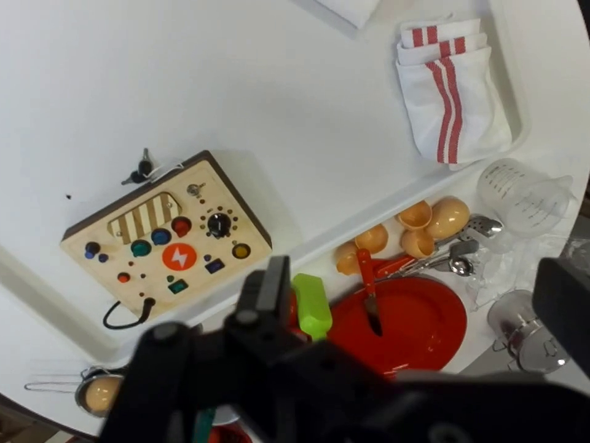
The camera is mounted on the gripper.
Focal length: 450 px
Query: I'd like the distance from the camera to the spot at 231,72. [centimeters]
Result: approximately 48.0 centimeters
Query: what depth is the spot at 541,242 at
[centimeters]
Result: approximately 65.8 centimeters
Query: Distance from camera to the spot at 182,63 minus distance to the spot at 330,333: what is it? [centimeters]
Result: approximately -21.8 centimeters
